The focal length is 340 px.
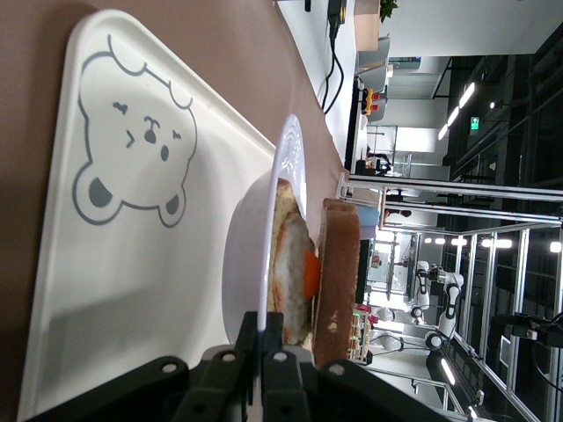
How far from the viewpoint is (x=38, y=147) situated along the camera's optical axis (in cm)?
15.0

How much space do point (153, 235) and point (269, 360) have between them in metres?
0.146

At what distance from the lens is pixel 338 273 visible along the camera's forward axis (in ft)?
0.624

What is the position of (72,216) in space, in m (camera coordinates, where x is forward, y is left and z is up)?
(0.167, 0.105, -0.001)

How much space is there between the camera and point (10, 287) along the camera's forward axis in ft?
0.472

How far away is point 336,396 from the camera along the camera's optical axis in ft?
0.344

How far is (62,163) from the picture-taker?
15.8 cm

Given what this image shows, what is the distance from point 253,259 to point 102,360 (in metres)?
0.116

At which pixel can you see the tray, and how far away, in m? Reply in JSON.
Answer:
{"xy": [132, 291], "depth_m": 0.216}

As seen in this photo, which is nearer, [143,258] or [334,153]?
[143,258]

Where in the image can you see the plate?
(288, 167)

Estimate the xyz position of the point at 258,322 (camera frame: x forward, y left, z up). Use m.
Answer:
(0.146, 0.011, -0.046)

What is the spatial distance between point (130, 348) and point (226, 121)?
0.672ft

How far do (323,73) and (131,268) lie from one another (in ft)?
2.331

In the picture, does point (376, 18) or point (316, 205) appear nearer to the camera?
point (316, 205)

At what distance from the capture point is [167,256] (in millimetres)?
250

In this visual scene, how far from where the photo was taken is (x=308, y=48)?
623 mm

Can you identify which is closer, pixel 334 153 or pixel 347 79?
pixel 334 153

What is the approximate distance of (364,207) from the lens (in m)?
1.264
